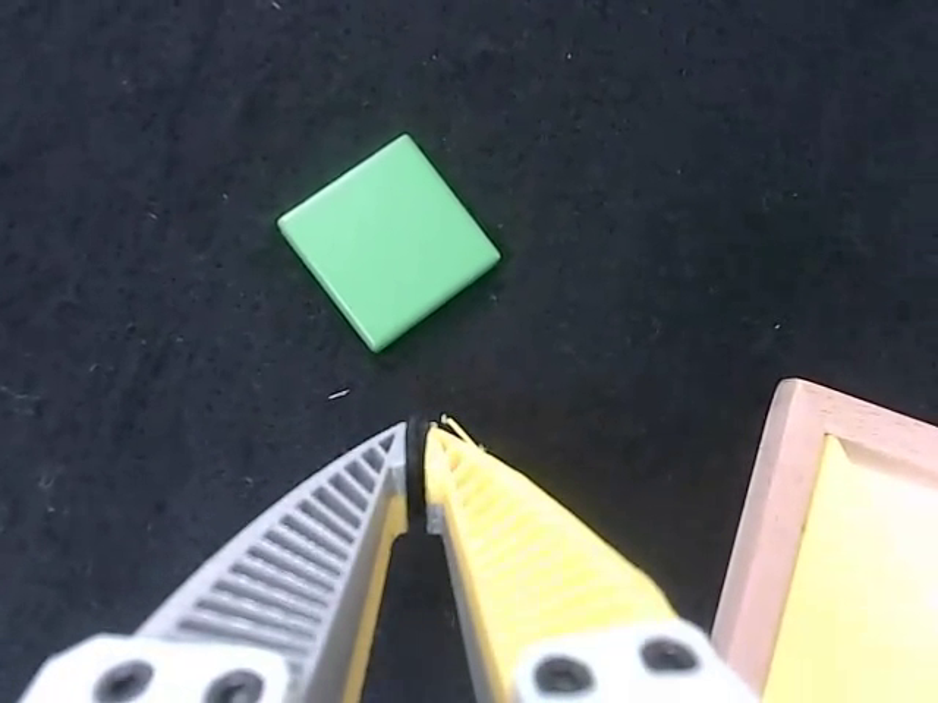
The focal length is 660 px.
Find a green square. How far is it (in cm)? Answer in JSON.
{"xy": [387, 243], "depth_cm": 14.4}
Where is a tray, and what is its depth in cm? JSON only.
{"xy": [764, 557], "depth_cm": 14.8}
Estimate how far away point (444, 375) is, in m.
0.149
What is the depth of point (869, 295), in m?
0.162
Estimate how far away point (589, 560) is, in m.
0.094
